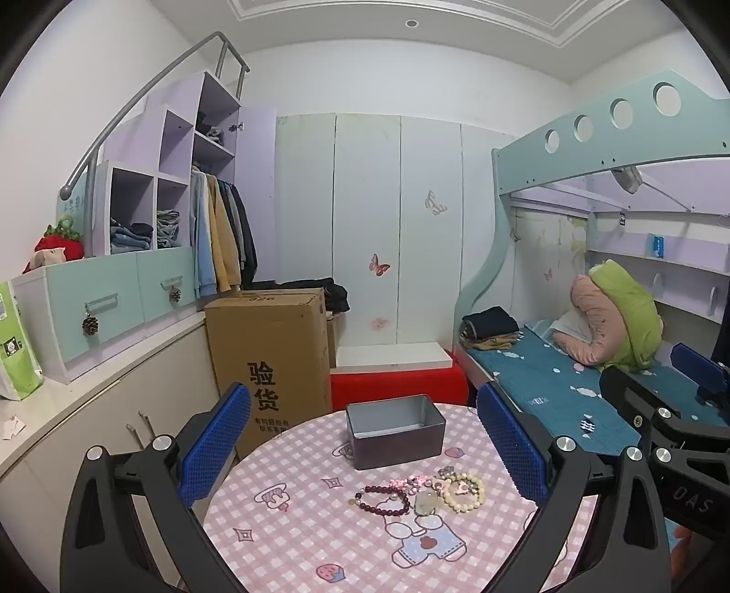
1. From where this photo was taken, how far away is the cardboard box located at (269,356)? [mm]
Close to 1010 mm.
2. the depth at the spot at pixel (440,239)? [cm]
167.3 cm from the camera.
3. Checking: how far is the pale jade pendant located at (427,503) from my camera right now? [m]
Roughly 0.302 m.
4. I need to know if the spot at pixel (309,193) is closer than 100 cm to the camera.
No
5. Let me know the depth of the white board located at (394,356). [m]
1.607 m or so.
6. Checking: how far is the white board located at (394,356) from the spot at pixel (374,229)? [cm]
roughly 76.0 cm
